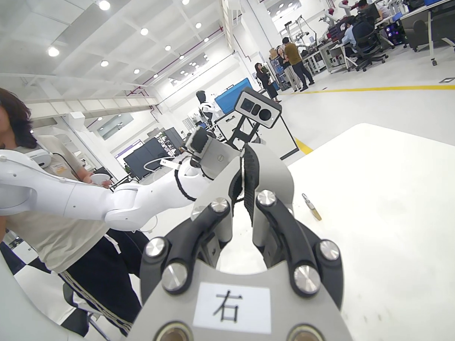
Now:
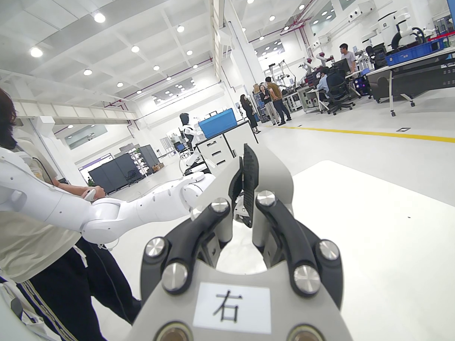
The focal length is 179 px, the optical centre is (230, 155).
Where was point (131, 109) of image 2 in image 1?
[151, 94]
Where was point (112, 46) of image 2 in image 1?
[121, 33]
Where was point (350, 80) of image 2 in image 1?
[381, 28]
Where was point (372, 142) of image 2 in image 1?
[411, 97]
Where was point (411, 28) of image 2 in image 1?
out of view
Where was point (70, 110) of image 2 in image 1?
[96, 103]
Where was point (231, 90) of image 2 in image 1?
[246, 60]
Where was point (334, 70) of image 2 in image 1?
[360, 19]
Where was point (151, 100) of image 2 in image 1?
[168, 83]
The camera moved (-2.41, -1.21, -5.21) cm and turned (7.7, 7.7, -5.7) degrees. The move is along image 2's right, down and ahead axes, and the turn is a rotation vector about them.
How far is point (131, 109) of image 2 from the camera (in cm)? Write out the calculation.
In image 1: (151, 94)
Lens distortion: small
With the camera's turn undone = (151, 94) rotated by (-7.7, -7.7, 5.7) degrees = (130, 108)
Shift in x = 130 - 131 = -1 px, too small to triangulate
Estimated depth ~ 611.9 cm
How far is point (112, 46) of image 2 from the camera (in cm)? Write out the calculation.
In image 1: (121, 33)
Lens distortion: too large to triangulate
Estimated depth ~ 388.6 cm
